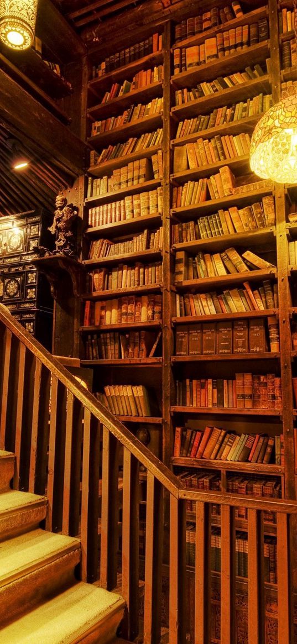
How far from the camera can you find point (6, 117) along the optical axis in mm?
3014

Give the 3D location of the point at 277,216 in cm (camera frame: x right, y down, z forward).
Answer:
(89, -73, 277)

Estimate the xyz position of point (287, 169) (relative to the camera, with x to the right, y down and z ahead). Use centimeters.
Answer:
(77, -85, 223)

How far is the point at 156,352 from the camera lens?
130 inches

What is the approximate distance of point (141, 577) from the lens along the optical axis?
115 inches

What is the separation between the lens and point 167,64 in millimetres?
3396

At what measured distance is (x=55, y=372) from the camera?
1928 mm

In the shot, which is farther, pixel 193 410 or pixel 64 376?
pixel 193 410

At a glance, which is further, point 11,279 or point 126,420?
point 11,279

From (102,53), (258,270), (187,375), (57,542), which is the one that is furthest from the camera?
(102,53)

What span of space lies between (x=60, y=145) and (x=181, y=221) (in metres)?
1.24

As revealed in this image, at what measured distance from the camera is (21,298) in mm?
4504

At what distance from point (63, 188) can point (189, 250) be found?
1.52 meters

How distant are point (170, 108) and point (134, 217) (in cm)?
94

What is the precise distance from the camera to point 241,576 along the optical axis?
8.37ft

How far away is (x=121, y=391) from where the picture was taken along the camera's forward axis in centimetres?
324

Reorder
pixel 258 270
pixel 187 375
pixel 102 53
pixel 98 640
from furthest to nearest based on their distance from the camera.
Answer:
pixel 102 53
pixel 187 375
pixel 258 270
pixel 98 640

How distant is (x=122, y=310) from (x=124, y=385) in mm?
649

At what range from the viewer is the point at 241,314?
9.20ft

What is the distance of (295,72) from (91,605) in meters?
3.37

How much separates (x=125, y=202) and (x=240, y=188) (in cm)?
101

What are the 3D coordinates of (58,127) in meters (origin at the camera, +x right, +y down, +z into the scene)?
(-0.77, -1.67, 3.46)

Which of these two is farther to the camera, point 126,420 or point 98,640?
point 126,420
